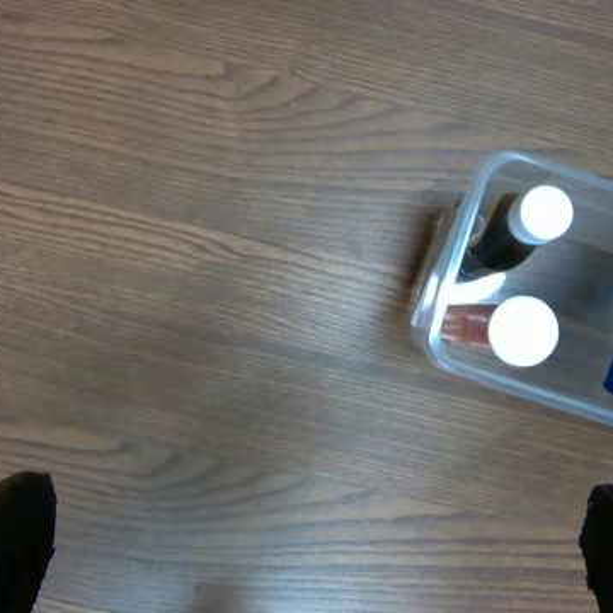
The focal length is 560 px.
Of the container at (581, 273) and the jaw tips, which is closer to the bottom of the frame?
The jaw tips are nearer the bottom of the frame than the container at (581, 273).

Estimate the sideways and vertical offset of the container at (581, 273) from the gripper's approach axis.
It's 200 mm to the right and 88 mm down.

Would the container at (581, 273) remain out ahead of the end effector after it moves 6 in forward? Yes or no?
Yes.

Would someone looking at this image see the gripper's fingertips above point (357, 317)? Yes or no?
No.

